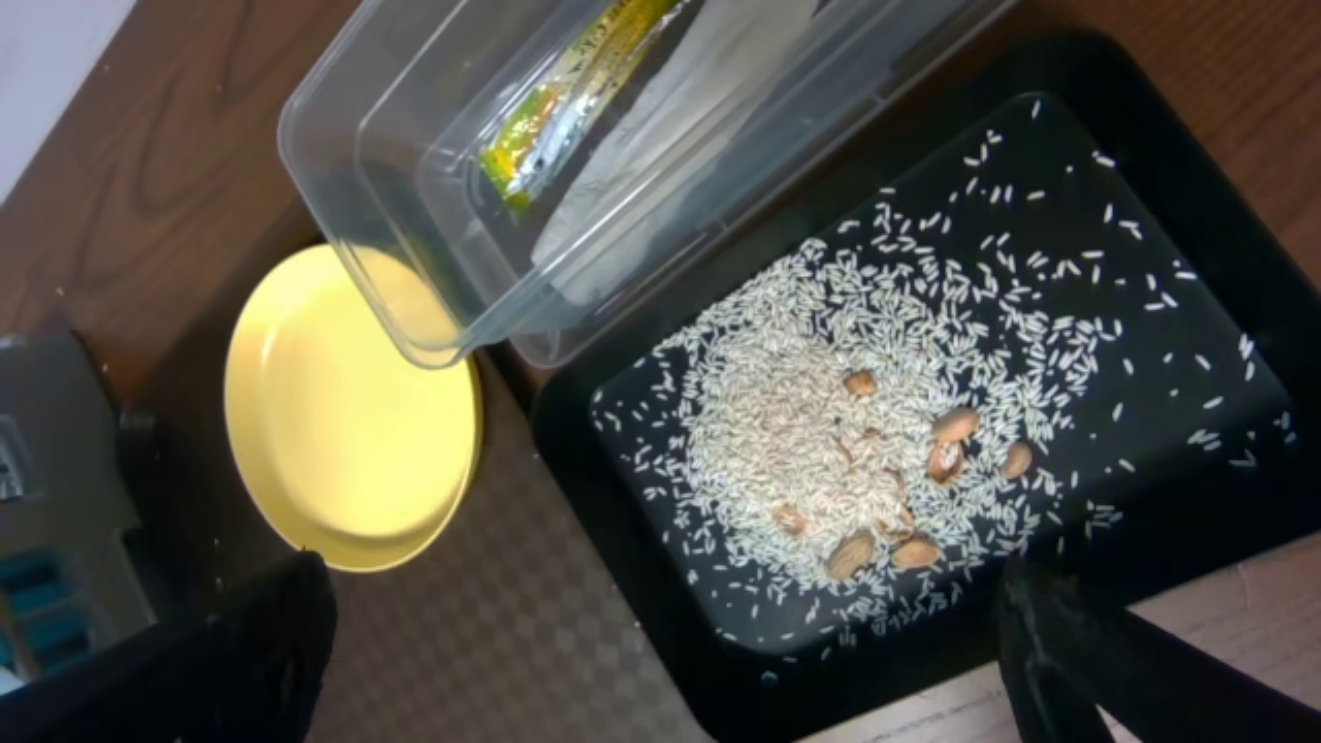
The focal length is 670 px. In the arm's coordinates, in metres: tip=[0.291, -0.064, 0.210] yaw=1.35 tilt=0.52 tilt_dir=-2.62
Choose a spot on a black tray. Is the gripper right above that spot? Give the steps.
Black tray: at (1181, 539)
Where the gripper would land: (832, 422)
Error right in the picture ≈ 0.128 m
Error up in the picture ≈ -0.038 m
Picture right, in the arm's axes = (cos(yaw), sin(yaw)) = (cos(1.35), sin(1.35)) = (0.219, 0.976)
Picture up, in the arm's axes = (-sin(yaw), cos(yaw)) = (-0.976, 0.219)
Move = error right × picture right + error up × picture up = 0.128 × (0.219, 0.976) + (-0.038) × (-0.976, 0.219) = (0.065, 0.117) m
Goal = tip + move = (0.291, -0.064) + (0.065, 0.117) = (0.356, 0.053) m
Distance to move = √(0.065² + 0.117²) = 0.134 m
Lined up (within 0.02 m)? 0.134 ≥ 0.02, so no
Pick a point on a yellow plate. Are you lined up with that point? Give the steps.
Yellow plate: at (356, 424)
Where the gripper would land: (832, 422)
Error right in the picture ≈ -0.274 m
Error up in the picture ≈ -0.015 m
Picture right, in the arm's axes = (cos(yaw), sin(yaw)) = (cos(1.35), sin(1.35)) = (0.219, 0.976)
Picture up, in the arm's axes = (-sin(yaw), cos(yaw)) = (-0.976, 0.219)
Move = error right × picture right + error up × picture up = -0.274 × (0.219, 0.976) + (-0.015) × (-0.976, 0.219) = (-0.045, -0.271) m
Goal = tip + move = (0.291, -0.064) + (-0.045, -0.271) = (0.246, -0.335) m
Distance to move = √((-0.045)² + (-0.271)²) = 0.275 m
Lined up (within 0.02 m)? 0.275 ≥ 0.02, so no
